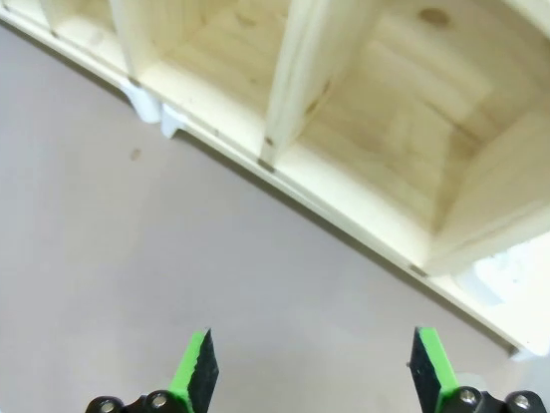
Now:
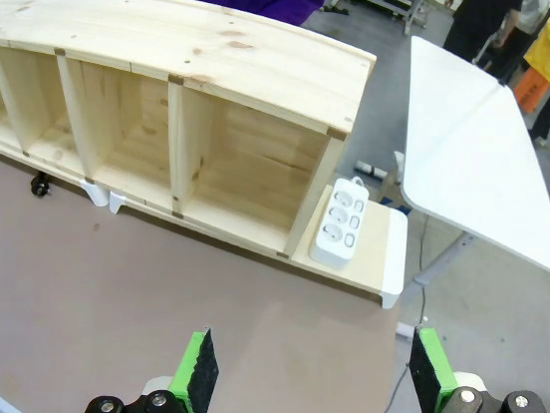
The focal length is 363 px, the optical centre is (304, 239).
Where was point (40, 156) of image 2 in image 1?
[71, 38]
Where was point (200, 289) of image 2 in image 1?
[279, 289]
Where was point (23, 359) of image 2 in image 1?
[3, 337]
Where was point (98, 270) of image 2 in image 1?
[125, 225]
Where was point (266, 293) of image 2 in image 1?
[375, 314]
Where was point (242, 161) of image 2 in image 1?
[384, 98]
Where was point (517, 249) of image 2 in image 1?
out of view
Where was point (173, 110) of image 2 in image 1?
out of view
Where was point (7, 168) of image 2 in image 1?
[34, 51]
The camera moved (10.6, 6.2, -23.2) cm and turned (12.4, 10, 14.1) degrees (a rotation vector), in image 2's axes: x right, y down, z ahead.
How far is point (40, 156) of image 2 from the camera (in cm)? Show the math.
In image 1: (71, 38)
Lens distortion: too large to triangulate
Estimated depth ≈ 55.5 cm
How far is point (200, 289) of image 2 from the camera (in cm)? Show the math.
In image 1: (279, 289)
Lens distortion: small
Without the rotation = (279, 289) rotated by (-12.4, -10, -14.1) degrees = (235, 388)
Parallax in y = 388 - 289 = 99 px
Pixels from centre = 388 - 239 = 149 px
Depth = (focal length · move down - pixels from centre · move ahead) / parallax = (363 · 6.2 - 149 · (-23.2)) / 99 = (2250.6 - (-3456.8)) / 99 = 5707.4 / 99 = 57.7 cm
